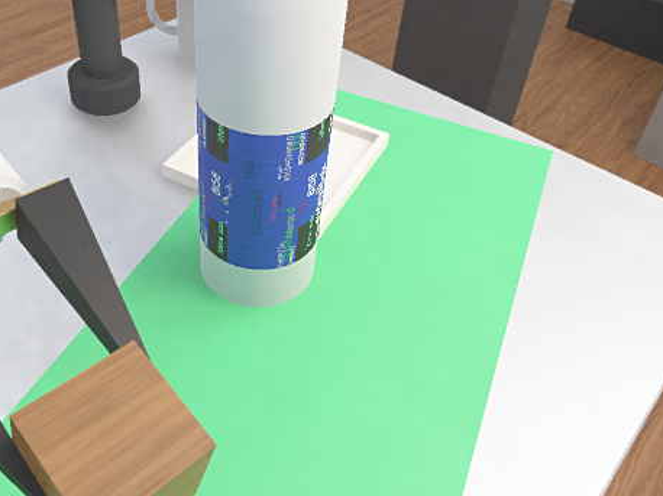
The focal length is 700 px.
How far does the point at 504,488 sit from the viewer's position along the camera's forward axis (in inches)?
17.29

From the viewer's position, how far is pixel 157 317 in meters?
0.497

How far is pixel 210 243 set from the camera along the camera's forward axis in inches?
19.17

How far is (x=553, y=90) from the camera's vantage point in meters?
2.577

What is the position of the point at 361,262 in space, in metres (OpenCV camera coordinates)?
(0.023, 0.011, 0.558)

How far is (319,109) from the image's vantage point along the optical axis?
410mm

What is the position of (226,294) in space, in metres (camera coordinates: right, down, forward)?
(-0.077, 0.033, 0.510)

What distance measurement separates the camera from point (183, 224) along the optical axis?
0.566 m

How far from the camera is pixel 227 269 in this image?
49.1 cm

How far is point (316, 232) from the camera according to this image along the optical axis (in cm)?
50.1

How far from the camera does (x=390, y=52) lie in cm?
266.7

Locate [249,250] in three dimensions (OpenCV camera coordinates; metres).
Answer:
(-0.056, 0.002, 0.472)
